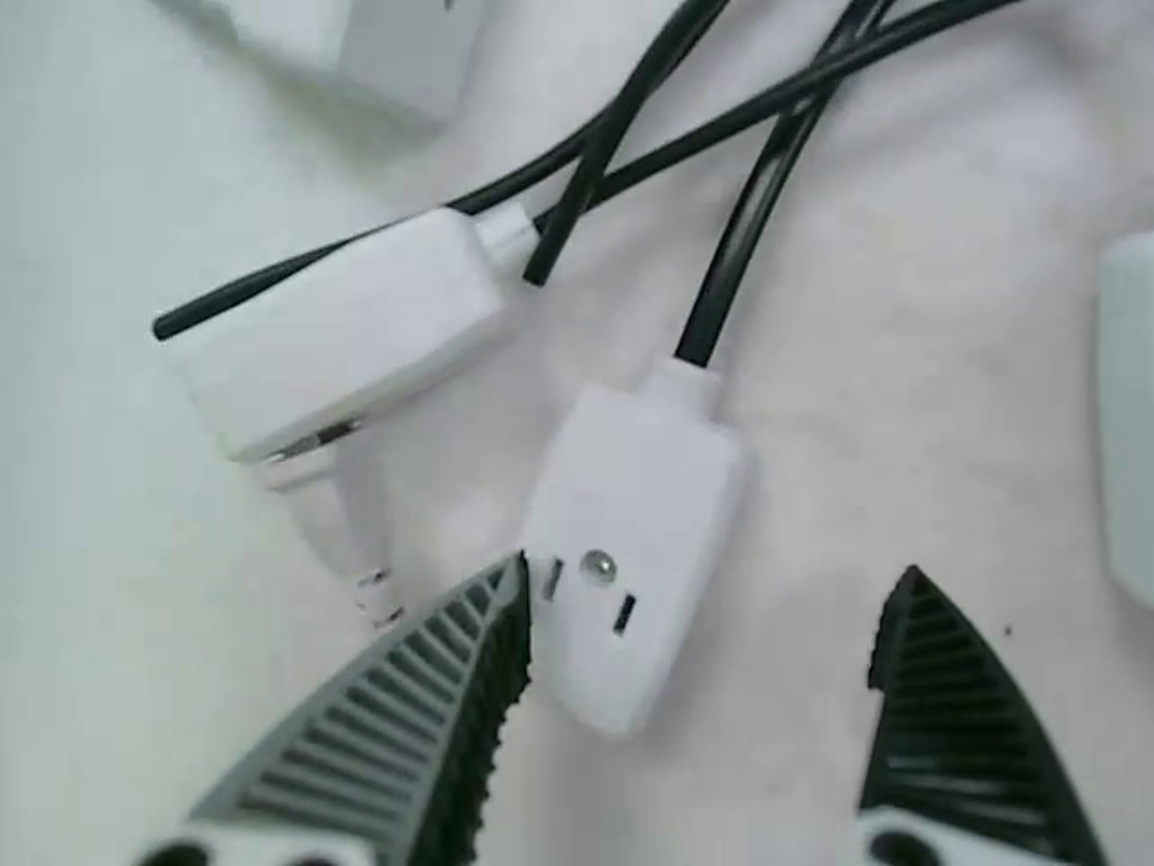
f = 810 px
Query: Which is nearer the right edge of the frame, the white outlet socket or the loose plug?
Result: the white outlet socket
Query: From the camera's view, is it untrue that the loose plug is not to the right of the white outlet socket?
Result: no
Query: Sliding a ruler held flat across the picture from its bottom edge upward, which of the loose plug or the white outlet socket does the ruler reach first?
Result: the white outlet socket
